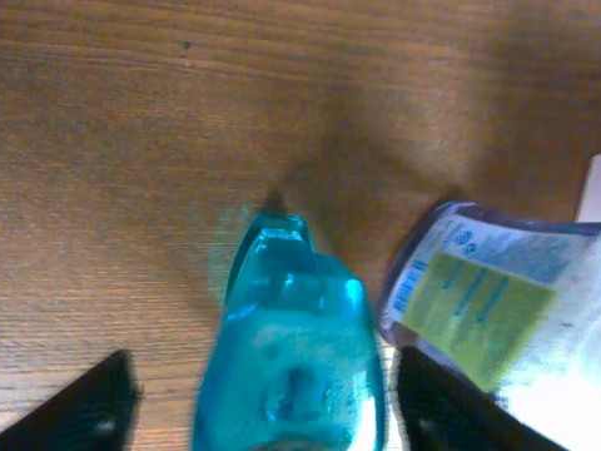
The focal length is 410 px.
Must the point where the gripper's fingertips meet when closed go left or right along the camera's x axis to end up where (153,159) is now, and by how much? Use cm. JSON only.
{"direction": "left", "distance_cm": 6.2}

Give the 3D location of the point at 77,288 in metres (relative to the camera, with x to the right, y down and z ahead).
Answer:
(-0.108, 0.031, 0.188)

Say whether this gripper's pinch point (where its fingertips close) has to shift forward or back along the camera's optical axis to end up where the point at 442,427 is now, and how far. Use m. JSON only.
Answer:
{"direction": "back", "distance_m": 0.020}

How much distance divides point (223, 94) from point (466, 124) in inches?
5.04

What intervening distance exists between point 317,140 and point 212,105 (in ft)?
0.178

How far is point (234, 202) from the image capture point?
200mm

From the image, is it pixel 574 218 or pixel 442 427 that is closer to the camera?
pixel 442 427

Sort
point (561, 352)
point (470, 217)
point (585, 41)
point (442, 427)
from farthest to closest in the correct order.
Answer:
point (585, 41), point (470, 217), point (561, 352), point (442, 427)

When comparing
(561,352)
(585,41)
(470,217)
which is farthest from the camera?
(585,41)

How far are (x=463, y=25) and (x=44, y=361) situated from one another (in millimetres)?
270

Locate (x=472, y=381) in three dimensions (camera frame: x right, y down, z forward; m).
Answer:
(0.058, 0.053, 0.141)

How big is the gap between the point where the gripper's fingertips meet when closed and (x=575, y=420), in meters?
0.094

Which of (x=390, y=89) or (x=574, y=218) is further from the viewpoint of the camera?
(x=574, y=218)

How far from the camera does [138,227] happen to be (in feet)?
0.626

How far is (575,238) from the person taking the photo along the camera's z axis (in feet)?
0.451

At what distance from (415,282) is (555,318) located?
2.72 inches

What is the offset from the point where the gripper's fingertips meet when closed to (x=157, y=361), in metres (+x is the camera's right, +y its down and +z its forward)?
(-0.065, 0.035, 0.106)

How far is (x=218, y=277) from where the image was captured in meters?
0.203

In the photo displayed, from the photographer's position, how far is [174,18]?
0.183 metres

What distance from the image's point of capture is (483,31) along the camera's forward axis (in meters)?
0.217

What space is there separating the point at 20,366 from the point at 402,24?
0.253 meters

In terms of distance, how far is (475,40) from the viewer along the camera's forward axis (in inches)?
8.51

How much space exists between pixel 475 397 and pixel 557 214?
0.685ft

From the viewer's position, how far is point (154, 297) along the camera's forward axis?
197 millimetres

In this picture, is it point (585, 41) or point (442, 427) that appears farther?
point (585, 41)

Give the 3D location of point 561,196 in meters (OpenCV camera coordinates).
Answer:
(0.147, -0.017, 0.240)

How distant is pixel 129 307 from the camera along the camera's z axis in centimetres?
19.5
